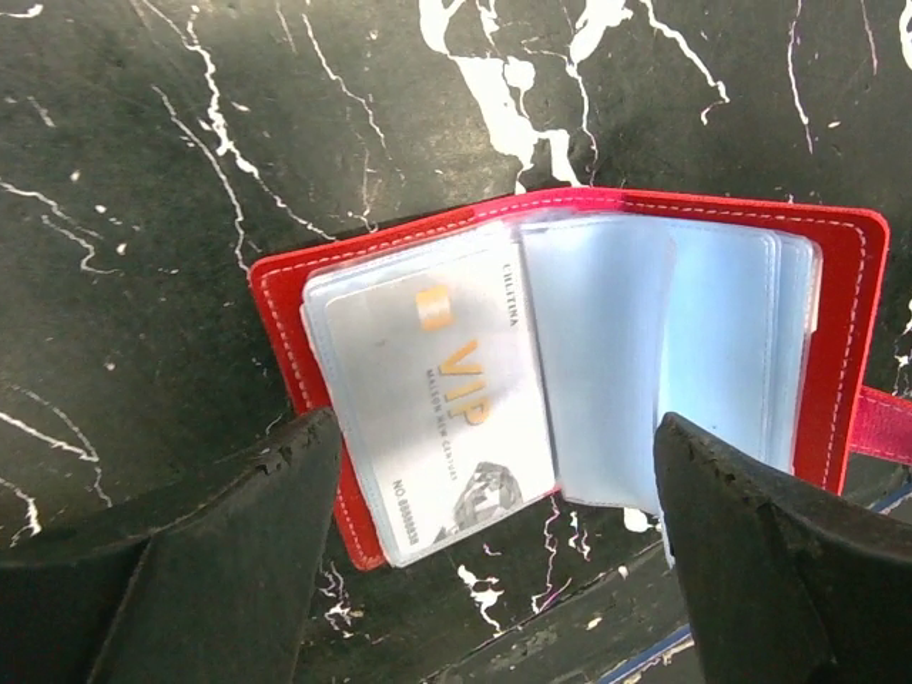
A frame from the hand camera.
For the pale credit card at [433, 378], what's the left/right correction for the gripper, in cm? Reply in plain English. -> The horizontal offset in the image from the tool tip to the pale credit card at [433, 378] is 1.6 centimetres to the left.
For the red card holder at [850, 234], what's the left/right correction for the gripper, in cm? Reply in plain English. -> The horizontal offset in the image from the tool tip to the red card holder at [850, 234] is 7.2 centimetres to the right.
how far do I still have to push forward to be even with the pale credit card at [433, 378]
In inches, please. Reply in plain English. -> The approach depth from the fingertips to the pale credit card at [433, 378] is about 0.6 inches.
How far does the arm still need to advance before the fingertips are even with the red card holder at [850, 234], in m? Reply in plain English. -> In the pointing direction, the distance still to close between the jaws and the red card holder at [850, 234] is 0.015 metres.
